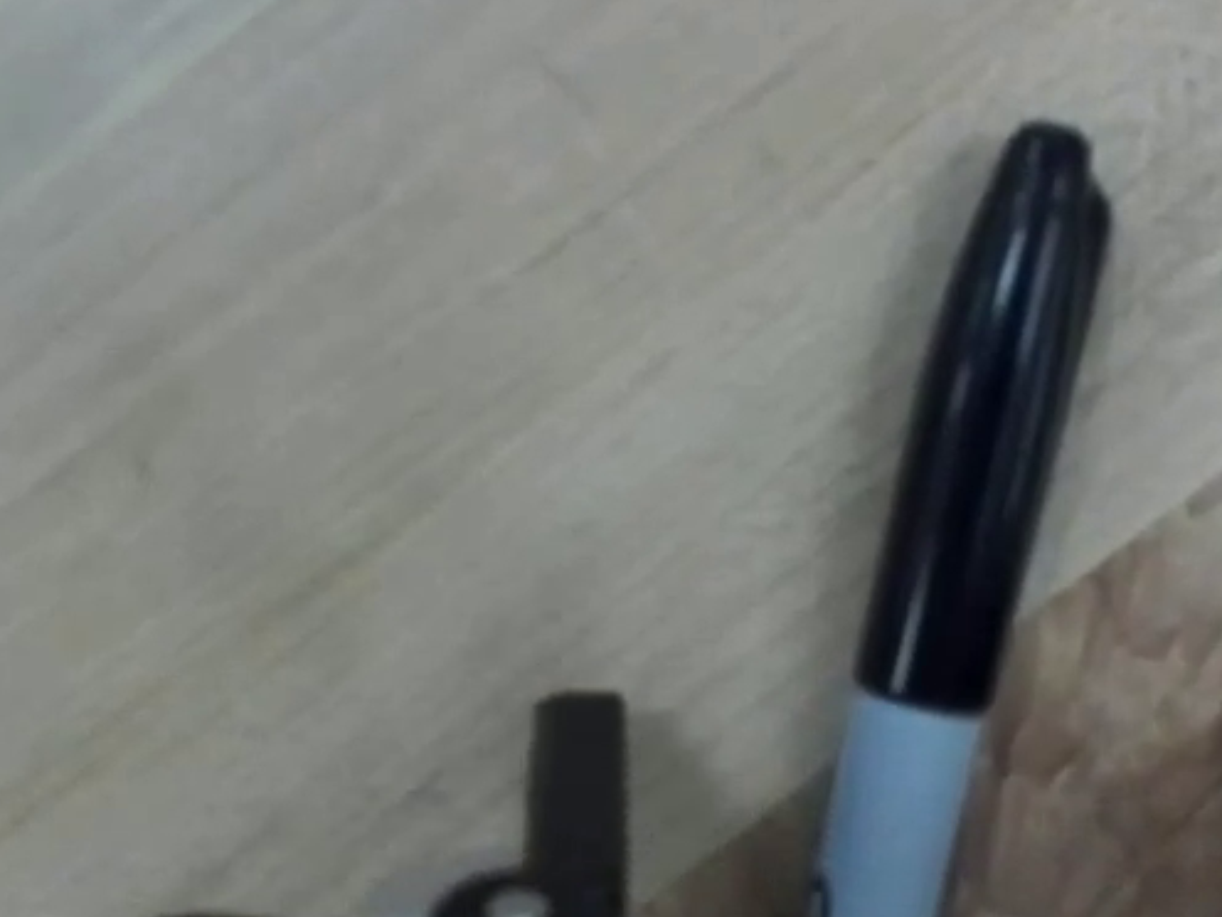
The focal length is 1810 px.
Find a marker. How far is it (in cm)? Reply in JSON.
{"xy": [1040, 228], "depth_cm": 15.3}
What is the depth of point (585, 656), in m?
0.169
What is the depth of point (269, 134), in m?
0.160
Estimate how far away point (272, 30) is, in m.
0.159
